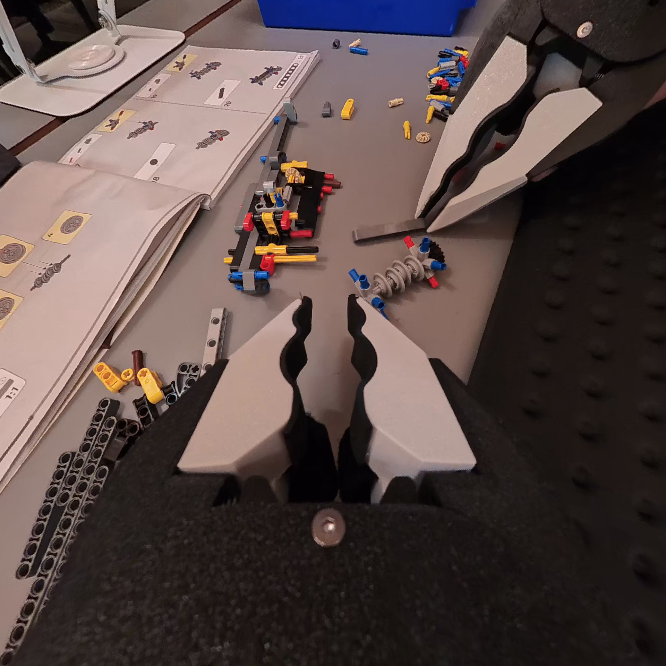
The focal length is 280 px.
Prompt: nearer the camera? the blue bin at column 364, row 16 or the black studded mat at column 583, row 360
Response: black studded mat

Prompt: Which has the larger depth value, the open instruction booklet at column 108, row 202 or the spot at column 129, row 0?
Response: spot at column 129, row 0

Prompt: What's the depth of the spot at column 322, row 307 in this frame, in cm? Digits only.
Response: 19.1

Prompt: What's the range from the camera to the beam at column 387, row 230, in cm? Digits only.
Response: 20.8

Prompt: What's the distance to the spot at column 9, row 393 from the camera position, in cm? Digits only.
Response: 17.7

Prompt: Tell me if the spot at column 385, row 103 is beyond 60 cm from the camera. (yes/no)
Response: No.

